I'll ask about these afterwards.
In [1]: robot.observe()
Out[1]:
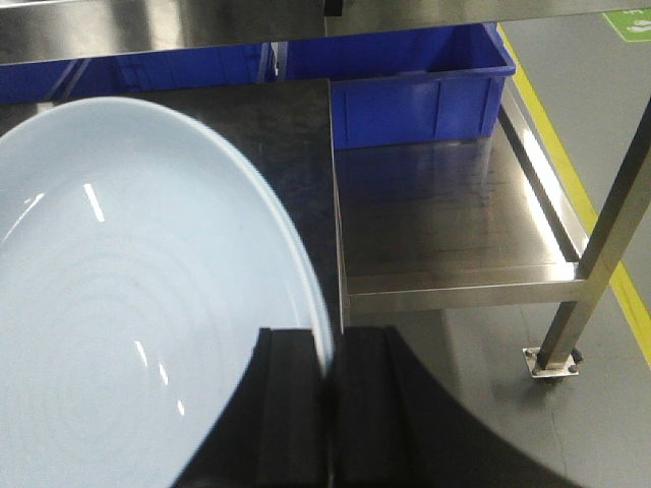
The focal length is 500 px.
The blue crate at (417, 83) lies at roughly 1.049 meters from the camera.
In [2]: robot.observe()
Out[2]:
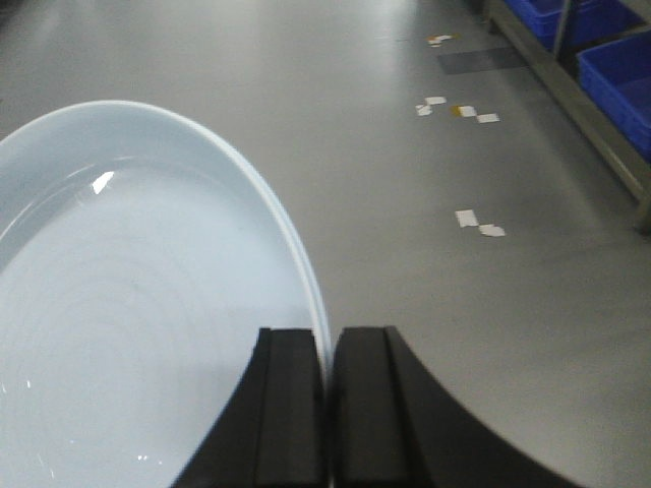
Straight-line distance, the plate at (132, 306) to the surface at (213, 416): 0.051 meters.
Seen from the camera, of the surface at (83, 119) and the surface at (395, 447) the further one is the surface at (83, 119).
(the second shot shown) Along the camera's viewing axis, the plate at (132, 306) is 0.179 meters out.
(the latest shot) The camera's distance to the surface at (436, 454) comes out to 0.072 meters.
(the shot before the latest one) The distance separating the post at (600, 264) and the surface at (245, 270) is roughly 0.794 meters.
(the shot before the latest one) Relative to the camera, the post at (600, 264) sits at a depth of 0.804 meters.
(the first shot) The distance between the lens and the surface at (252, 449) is 0.079 meters.
